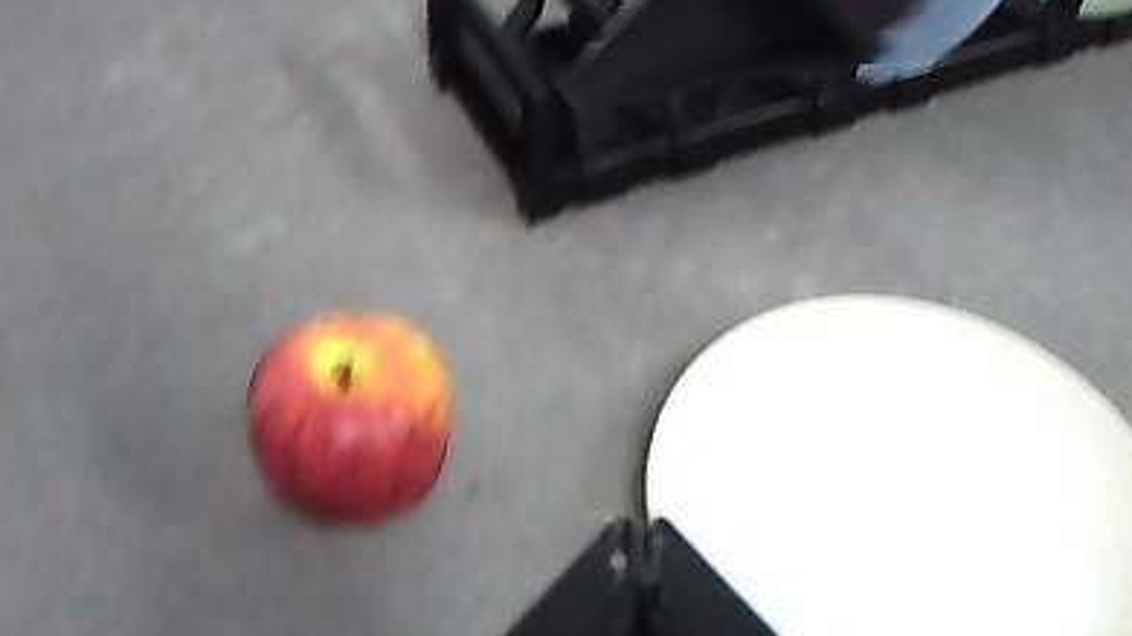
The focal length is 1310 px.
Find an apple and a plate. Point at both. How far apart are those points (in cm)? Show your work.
Apple: pixel (349, 393), depth ≈ 45.6 cm
Plate: pixel (912, 489), depth ≈ 51.8 cm
Gap in the image plane ≈ 21.2 cm
Depth gap = 51.8 − 45.6 = 6.2 cm
Straight-line distance = √(gap in the image plane² + depth gap²) = √(21.2² + 6.2²) = 22.1 cm
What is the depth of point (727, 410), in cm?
52.8
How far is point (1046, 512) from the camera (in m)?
0.515
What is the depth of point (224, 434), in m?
0.516
